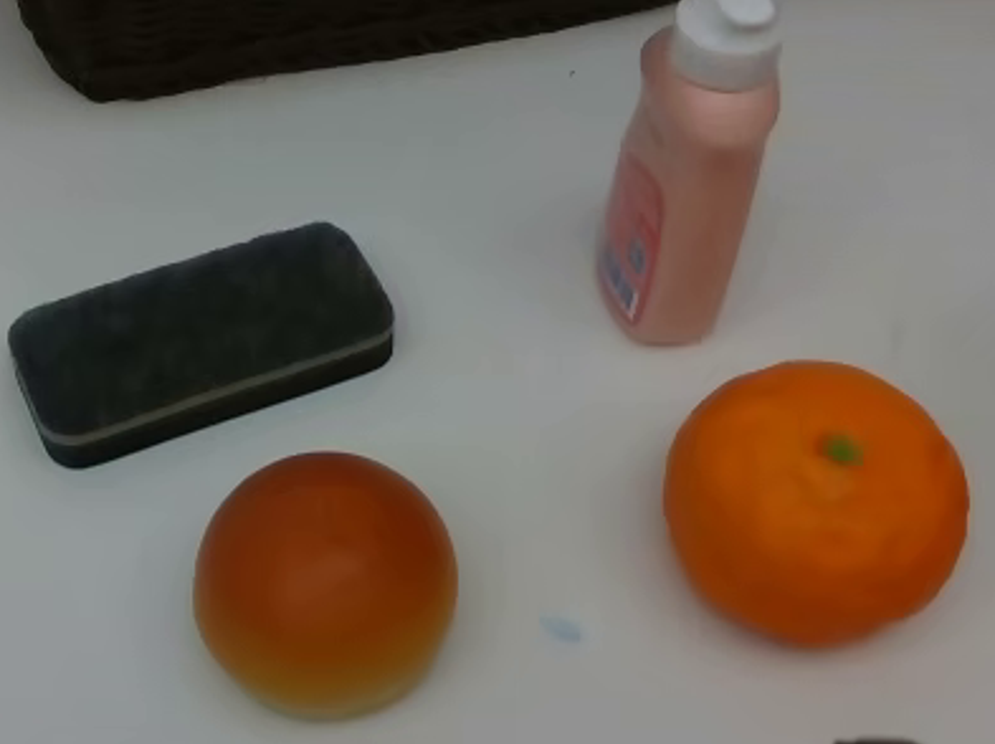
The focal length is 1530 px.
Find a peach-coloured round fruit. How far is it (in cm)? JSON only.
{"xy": [325, 580], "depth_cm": 33.8}
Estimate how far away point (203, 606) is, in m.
0.354
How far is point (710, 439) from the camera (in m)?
0.370
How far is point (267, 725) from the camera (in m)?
0.365
